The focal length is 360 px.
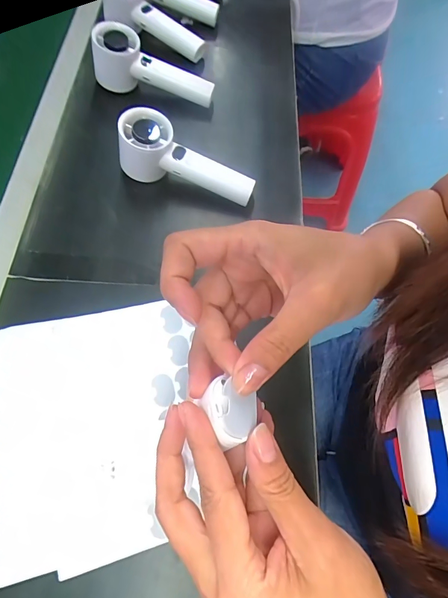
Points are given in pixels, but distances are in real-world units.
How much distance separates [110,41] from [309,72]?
19.41 inches

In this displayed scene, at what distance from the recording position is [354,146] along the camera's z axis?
1.100 m

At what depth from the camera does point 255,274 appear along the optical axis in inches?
7.34

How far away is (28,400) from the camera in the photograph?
12.54 inches

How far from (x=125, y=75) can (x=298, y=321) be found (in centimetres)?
43.8

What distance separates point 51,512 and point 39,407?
8.6 centimetres

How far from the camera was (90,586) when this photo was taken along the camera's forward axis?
0.263 metres

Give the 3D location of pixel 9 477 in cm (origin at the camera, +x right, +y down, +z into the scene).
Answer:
(-17.5, 14.5, 29.3)

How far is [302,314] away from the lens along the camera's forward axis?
164 mm

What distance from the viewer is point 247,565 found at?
5.68 inches

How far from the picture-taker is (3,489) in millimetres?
287

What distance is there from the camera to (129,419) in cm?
32.2

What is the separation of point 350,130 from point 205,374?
1046 millimetres

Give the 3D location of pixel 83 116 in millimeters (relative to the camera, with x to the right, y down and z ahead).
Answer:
(-181, -235, 461)

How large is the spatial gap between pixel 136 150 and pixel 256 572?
37.1 cm

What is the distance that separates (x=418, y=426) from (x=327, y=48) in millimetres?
778

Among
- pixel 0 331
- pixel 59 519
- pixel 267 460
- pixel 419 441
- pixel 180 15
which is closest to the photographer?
pixel 267 460

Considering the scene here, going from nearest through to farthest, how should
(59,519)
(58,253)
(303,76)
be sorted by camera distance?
(59,519) < (58,253) < (303,76)

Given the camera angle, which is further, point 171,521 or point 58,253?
point 58,253

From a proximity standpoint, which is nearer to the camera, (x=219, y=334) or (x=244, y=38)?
(x=219, y=334)

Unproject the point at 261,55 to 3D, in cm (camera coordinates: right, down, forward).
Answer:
(6.5, -42.3, 62.3)

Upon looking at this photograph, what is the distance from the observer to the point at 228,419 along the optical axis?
169 millimetres

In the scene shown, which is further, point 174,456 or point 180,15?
point 180,15
